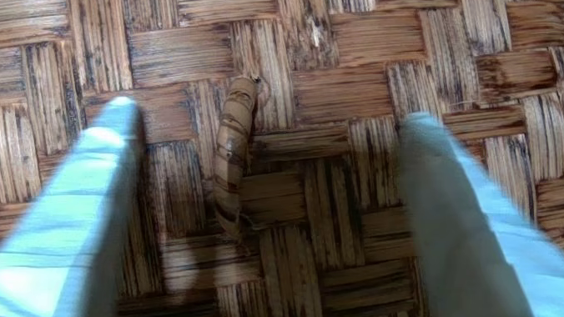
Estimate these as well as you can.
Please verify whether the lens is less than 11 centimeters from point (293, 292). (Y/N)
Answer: N.
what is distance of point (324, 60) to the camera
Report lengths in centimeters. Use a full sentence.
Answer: Point (324, 60) lies at roughly 13.7 centimeters from the camera.
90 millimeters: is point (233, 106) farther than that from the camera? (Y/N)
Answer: Y.
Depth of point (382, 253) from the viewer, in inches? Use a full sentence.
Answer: From the viewpoint of this photo, point (382, 253) is 5.6 inches away.
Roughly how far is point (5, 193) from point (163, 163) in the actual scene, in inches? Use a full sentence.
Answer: The direct distance between point (5, 193) and point (163, 163) works out to 1.5 inches.
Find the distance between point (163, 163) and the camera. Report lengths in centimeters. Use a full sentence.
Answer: From the lens, point (163, 163) is about 13.0 centimeters away.
